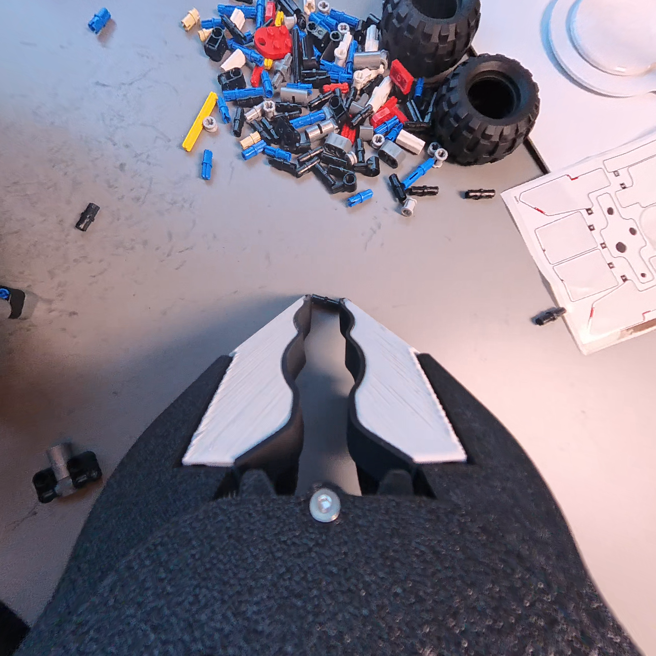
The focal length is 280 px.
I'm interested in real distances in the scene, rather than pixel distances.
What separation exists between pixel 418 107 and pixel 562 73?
97 millimetres

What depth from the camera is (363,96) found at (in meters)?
0.166

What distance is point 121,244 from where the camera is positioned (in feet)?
0.508

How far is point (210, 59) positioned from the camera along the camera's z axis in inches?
6.72

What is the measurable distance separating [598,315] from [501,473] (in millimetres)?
156

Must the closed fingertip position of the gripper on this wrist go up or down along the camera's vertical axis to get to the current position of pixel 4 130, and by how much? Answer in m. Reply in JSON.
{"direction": "up", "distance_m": 0.100}

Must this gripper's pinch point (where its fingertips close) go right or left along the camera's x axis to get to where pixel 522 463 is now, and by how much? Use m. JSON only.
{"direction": "right", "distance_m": 0.044}

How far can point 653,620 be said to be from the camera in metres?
0.140

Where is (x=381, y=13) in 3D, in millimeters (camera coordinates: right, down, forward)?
(35, -206, 180)

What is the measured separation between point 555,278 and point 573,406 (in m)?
0.073

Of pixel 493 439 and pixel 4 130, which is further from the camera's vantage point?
pixel 4 130

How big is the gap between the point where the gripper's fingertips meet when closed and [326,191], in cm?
6.8

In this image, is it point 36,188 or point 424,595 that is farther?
point 36,188

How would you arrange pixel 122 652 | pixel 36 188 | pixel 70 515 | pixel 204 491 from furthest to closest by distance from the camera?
pixel 36 188 → pixel 70 515 → pixel 204 491 → pixel 122 652

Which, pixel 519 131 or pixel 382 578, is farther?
pixel 519 131

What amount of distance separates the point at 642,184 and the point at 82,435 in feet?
1.137

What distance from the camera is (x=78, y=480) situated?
5.20 inches

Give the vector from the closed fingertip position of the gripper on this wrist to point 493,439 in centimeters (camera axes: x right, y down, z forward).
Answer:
(4.1, 4.2, -8.5)

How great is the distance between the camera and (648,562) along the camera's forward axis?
143 millimetres

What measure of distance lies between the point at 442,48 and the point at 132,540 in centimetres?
24.4

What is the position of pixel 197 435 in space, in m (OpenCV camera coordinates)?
(-0.032, 0.027, 0.068)

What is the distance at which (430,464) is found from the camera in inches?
2.47

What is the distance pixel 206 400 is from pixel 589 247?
215mm

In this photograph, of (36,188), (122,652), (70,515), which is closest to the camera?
(122,652)

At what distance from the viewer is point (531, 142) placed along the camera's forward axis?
17.0 cm

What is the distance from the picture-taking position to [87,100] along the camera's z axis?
0.165 metres

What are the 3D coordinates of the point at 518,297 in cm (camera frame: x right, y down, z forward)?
(11.0, -1.8, 16.0)
